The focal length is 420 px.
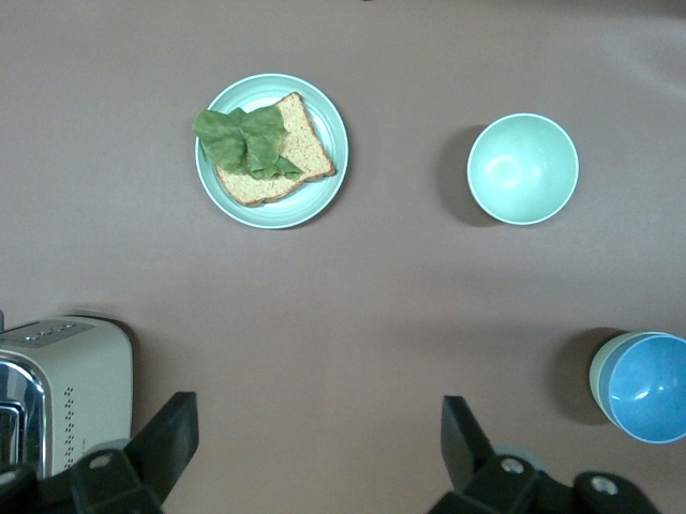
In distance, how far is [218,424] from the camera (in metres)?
0.59

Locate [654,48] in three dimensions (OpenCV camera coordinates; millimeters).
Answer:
(406, -281, 545)

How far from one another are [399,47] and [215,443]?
60.5cm

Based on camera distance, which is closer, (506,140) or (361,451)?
(506,140)

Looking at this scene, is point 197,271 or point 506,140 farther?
point 197,271

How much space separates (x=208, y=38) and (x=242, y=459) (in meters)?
0.59

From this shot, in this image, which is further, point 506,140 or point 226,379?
point 226,379

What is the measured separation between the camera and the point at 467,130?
556mm

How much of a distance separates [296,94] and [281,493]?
0.55 m

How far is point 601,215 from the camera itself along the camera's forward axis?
1.833 ft

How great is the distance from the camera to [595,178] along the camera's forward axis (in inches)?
21.89

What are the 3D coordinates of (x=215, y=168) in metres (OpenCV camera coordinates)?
(-0.171, -0.122, 0.544)

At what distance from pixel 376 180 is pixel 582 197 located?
0.28m

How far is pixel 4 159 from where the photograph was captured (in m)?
0.57

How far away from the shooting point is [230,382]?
0.58m

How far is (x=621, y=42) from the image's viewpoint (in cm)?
54.5

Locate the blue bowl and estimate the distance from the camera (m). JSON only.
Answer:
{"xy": [650, 388], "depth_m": 0.551}

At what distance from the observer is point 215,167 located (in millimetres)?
543
